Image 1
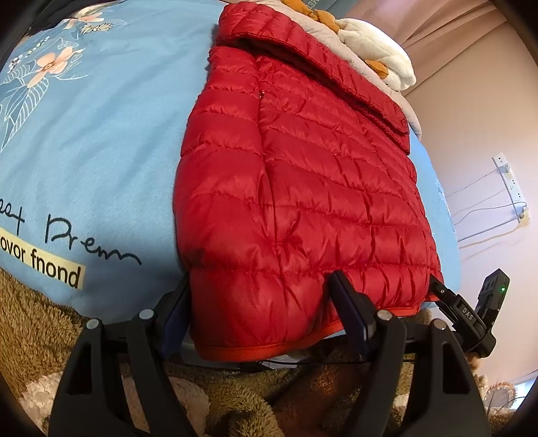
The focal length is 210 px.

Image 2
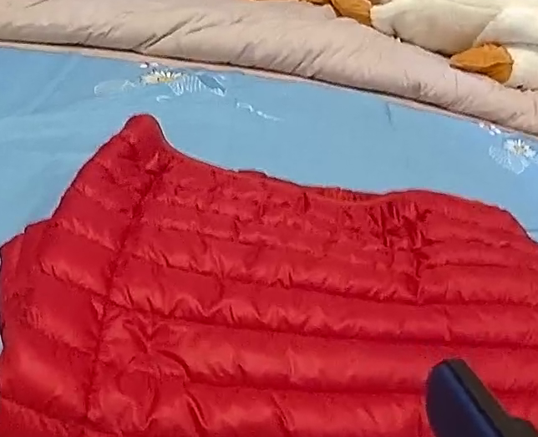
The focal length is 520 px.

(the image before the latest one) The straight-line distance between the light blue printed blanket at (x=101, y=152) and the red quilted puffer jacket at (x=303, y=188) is 5 inches.
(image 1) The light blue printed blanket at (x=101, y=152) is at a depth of 4 inches.
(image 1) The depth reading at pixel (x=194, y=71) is 6 inches.
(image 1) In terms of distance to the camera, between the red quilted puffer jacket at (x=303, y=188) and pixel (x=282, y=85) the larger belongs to pixel (x=282, y=85).
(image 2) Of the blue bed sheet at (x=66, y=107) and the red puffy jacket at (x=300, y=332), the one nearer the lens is the red puffy jacket.
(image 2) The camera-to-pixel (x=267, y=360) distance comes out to 10 inches.
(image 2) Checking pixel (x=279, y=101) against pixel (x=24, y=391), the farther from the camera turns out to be pixel (x=279, y=101).
